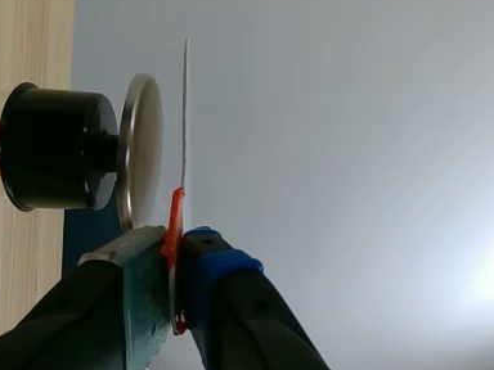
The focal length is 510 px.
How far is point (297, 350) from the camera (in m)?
0.08
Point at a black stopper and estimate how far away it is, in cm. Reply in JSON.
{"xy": [55, 134], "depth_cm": 14.4}
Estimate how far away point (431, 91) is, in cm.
108.0
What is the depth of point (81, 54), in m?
1.04
